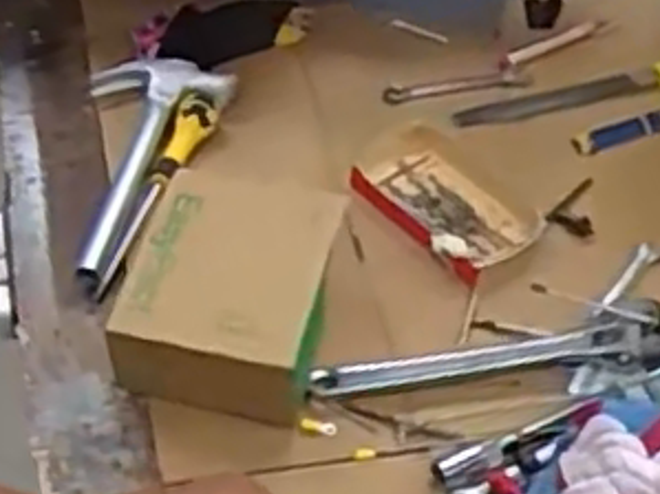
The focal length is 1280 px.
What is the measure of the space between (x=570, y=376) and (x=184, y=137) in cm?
39.3

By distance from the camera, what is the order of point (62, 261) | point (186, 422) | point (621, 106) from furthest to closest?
point (621, 106)
point (62, 261)
point (186, 422)

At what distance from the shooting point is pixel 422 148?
3.756 ft

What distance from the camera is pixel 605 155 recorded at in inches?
45.57

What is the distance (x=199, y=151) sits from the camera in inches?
44.48

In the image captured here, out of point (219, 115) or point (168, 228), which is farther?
point (219, 115)

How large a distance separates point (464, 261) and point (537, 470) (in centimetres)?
19.7

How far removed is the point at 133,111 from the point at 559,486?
0.511 meters

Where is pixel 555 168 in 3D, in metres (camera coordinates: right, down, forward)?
(0.195, -0.068, 1.134)

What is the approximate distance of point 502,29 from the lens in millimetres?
1276

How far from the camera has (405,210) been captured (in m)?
1.085

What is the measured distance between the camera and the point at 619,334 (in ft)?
3.269

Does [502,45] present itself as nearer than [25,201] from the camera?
No

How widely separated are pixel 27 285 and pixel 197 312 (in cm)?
19.6

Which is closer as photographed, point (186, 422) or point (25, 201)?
point (186, 422)

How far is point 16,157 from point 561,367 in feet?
1.654

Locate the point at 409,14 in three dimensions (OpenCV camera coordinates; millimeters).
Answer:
(80, -237, 1323)

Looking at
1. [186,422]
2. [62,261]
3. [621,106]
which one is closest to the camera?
[186,422]

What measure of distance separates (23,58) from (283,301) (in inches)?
18.65

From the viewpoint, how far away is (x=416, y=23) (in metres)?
1.288

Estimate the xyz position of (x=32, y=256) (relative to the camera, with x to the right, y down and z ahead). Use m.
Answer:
(-0.251, 0.008, 1.060)

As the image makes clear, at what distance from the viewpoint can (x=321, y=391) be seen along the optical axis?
38.02 inches

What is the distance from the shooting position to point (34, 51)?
1.251 metres
